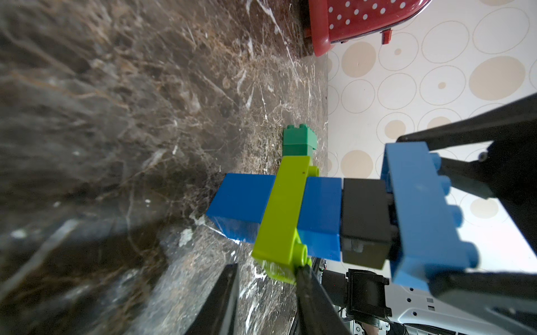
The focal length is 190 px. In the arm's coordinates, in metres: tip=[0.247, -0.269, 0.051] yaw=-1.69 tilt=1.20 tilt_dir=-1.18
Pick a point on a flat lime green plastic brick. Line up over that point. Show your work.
Flat lime green plastic brick: pixel (284, 211)
Going straight down, the gripper lands at: (266, 273)
Error right in the picture ≈ 0.007 m
Error up in the picture ≈ 0.029 m
Picture right, in the arm's axes = (cos(yaw), sin(yaw)) = (cos(-1.69), sin(-1.69)) = (-0.119, -0.993)
Picture up, in the arm's axes = (-sin(yaw), cos(yaw)) = (0.993, -0.119)
Move = error right · picture right + error up · picture up = 0.007 · (-0.119, -0.993) + 0.029 · (0.993, -0.119) = (0.028, -0.010) m
Goal = tip + move = (0.247, -0.269) + (0.028, -0.010) = (0.275, -0.279) m
Length of the move = √(0.028² + (-0.010)²) = 0.030 m
Lined up before the move (within 0.02 m)? 0.030 ≥ 0.02, so no
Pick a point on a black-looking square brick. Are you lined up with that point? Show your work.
Black-looking square brick: pixel (366, 220)
Going straight down, the gripper lands at: (266, 273)
Error right in the picture ≈ 0.008 m
Error up in the picture ≈ 0.028 m
Picture right, in the arm's axes = (cos(yaw), sin(yaw)) = (cos(-1.69), sin(-1.69)) = (-0.119, -0.993)
Picture up, in the arm's axes = (-sin(yaw), cos(yaw)) = (0.993, -0.119)
Move = error right · picture right + error up · picture up = 0.008 · (-0.119, -0.993) + 0.028 · (0.993, -0.119) = (0.027, -0.011) m
Goal = tip + move = (0.247, -0.269) + (0.027, -0.011) = (0.274, -0.280) m
Length of the move = √(0.027² + (-0.011)²) = 0.029 m
Lined up (within 0.02 m)? 0.029 ≥ 0.02, so no
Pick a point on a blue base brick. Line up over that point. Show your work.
Blue base brick: pixel (240, 203)
Going straight down, the gripper lands at: (266, 273)
Error right in the picture ≈ 0.009 m (measured parallel to the ground, though from here the point appears left of the landing spot)
Error up in the picture ≈ 0.030 m
Picture right, in the arm's axes = (cos(yaw), sin(yaw)) = (cos(-1.69), sin(-1.69)) = (-0.119, -0.993)
Picture up, in the arm's axes = (-sin(yaw), cos(yaw)) = (0.993, -0.119)
Move = error right · picture right + error up · picture up = 0.009 · (-0.119, -0.993) + 0.030 · (0.993, -0.119) = (0.029, -0.013) m
Goal = tip + move = (0.247, -0.269) + (0.029, -0.013) = (0.276, -0.282) m
Length of the move = √(0.029² + (-0.013)²) = 0.032 m
Lined up before the move (within 0.02 m)? 0.032 ≥ 0.02, so no
